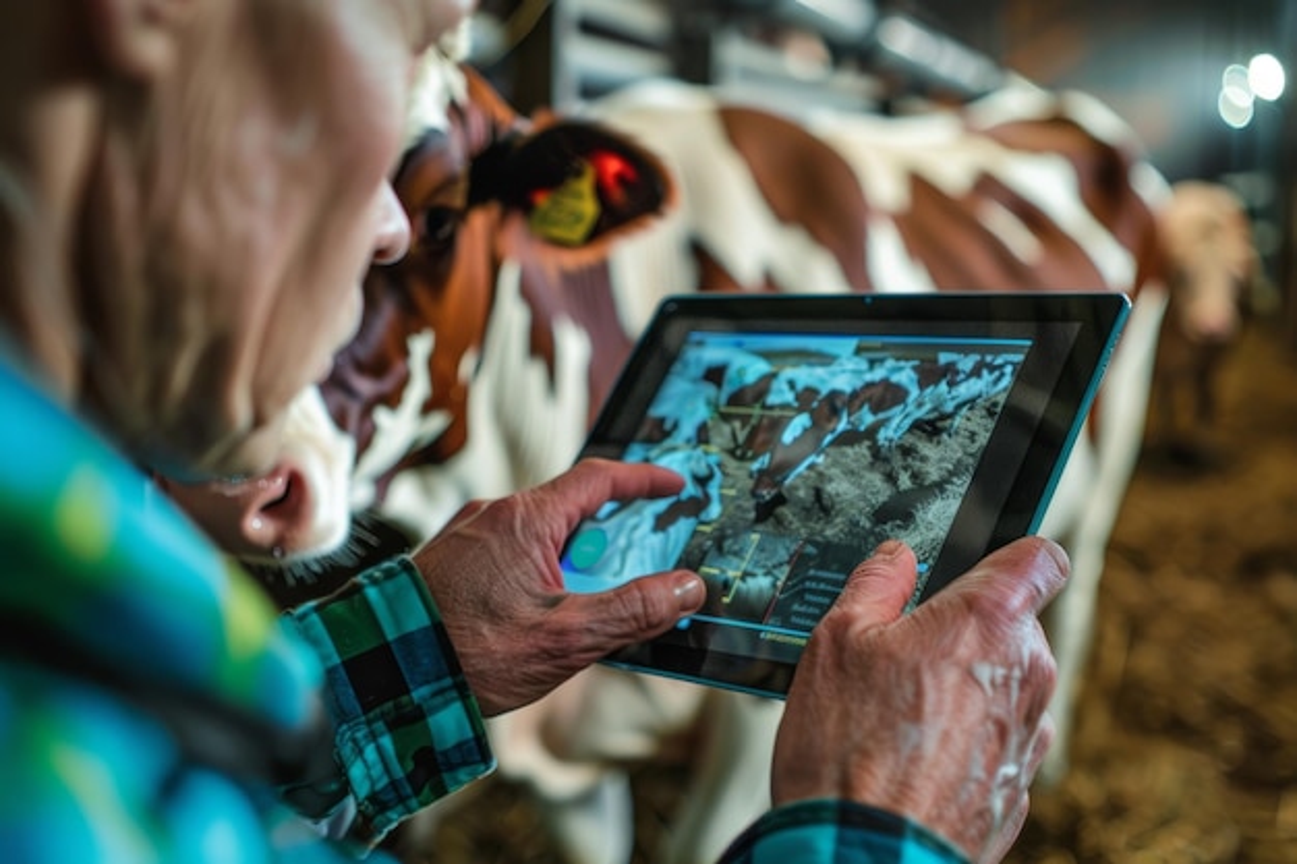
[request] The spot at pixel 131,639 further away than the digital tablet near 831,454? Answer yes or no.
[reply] No.
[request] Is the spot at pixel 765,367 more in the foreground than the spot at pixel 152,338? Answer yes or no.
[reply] No.
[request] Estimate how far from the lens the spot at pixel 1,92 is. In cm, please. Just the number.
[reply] 57
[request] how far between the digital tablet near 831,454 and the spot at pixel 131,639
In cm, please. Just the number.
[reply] 32
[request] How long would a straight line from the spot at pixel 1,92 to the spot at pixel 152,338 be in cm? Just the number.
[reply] 9
